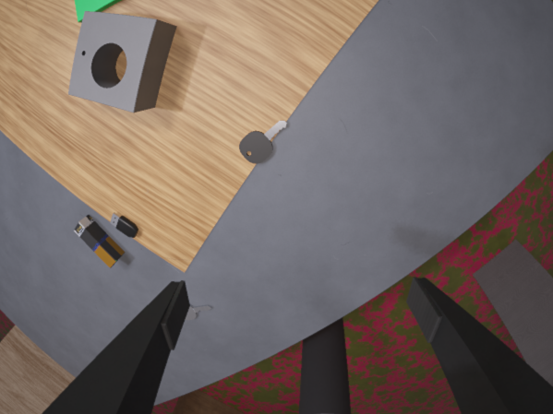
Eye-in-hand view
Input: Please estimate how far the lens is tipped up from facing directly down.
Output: 25 deg
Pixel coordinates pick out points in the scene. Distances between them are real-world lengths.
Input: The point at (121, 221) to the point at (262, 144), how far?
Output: 16 cm
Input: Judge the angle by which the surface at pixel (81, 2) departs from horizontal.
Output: 0 deg
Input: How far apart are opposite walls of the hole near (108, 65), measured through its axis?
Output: 4 cm
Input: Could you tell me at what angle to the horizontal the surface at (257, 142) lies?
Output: 0 deg
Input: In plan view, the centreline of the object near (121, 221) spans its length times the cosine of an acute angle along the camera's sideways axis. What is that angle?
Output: 33 deg
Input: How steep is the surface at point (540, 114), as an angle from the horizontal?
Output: 0 deg
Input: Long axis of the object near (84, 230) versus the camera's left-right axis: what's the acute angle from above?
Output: 49 deg
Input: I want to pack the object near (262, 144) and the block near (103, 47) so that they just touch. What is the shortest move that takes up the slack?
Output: 8 cm
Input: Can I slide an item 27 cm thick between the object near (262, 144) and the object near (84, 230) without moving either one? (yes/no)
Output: No
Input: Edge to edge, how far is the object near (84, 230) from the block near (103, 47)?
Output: 14 cm
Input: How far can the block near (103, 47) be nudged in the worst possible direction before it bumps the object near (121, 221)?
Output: 12 cm
